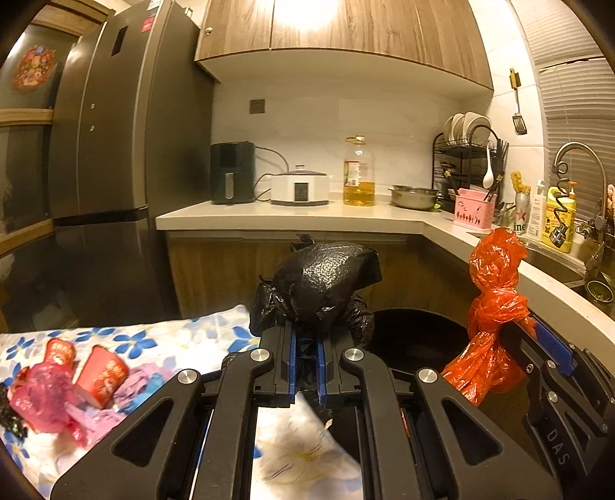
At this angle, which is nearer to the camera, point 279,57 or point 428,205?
point 279,57

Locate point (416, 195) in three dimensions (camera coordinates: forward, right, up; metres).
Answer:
(1.049, 0.540, 0.276)

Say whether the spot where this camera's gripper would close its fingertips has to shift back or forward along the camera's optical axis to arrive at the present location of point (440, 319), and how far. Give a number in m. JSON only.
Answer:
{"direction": "forward", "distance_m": 0.214}

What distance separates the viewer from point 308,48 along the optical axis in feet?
2.463

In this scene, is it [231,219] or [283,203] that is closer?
[231,219]

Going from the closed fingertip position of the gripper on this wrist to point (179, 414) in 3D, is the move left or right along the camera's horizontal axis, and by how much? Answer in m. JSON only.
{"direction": "left", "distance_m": 0.034}

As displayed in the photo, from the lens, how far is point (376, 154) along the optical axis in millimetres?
1222

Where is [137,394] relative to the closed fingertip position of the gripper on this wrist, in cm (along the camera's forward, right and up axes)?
(7.7, -22.0, -15.2)

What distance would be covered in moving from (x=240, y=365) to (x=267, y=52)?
1.171m

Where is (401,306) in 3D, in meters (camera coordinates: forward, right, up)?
(0.880, 0.380, -0.220)

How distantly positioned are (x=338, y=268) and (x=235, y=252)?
77.7 cm

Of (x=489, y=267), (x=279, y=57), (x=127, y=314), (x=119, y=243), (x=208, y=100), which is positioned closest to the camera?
(x=489, y=267)

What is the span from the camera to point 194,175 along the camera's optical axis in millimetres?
1054

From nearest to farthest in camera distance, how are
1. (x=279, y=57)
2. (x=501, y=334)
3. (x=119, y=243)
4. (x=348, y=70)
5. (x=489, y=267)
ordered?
1. (x=501, y=334)
2. (x=489, y=267)
3. (x=119, y=243)
4. (x=279, y=57)
5. (x=348, y=70)

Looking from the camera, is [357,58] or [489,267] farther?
[357,58]

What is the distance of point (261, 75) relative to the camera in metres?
1.045

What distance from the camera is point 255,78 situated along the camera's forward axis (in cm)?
108.5

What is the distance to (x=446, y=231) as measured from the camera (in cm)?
59.6

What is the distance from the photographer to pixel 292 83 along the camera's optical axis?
3.616ft

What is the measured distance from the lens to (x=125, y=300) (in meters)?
0.750

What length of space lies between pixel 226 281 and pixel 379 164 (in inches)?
40.00

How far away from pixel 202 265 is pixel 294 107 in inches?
37.97

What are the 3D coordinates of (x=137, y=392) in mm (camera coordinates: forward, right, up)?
(210, -221, -185)

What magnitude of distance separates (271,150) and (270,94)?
0.350 metres

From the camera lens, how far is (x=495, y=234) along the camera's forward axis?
130 millimetres

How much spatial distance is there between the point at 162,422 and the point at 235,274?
831 millimetres

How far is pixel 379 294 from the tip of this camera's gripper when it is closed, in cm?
79.5
